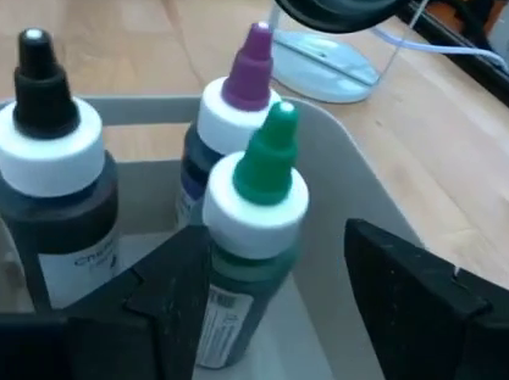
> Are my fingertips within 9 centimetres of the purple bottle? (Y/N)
Y.
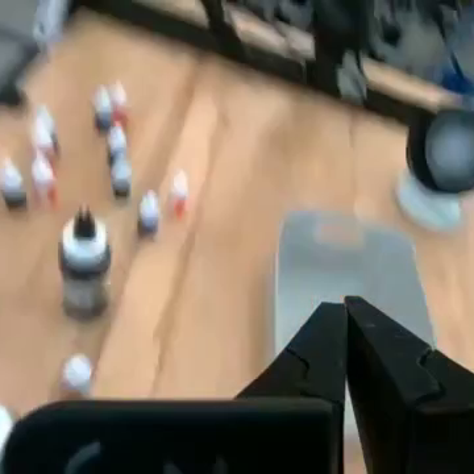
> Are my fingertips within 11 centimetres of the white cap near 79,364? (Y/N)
N.
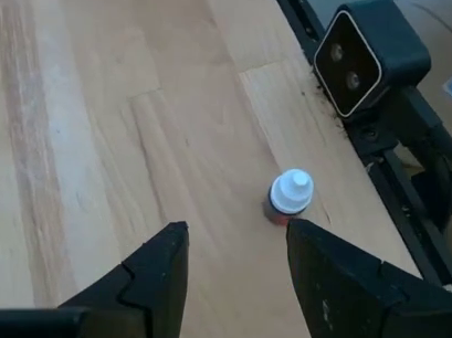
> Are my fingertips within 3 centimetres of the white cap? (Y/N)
N.
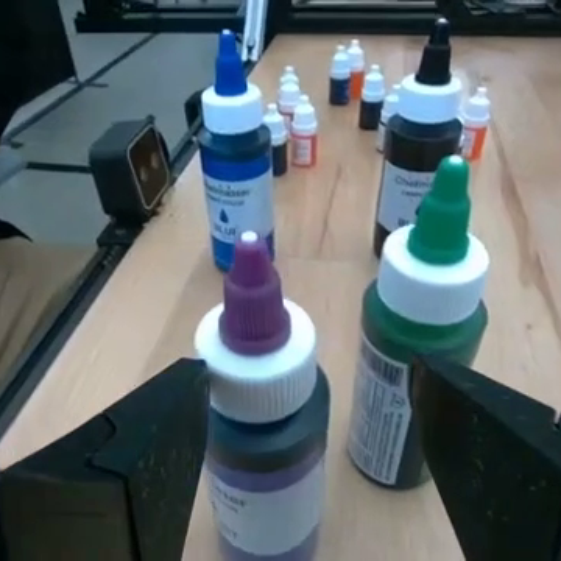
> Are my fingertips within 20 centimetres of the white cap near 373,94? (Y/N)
N.
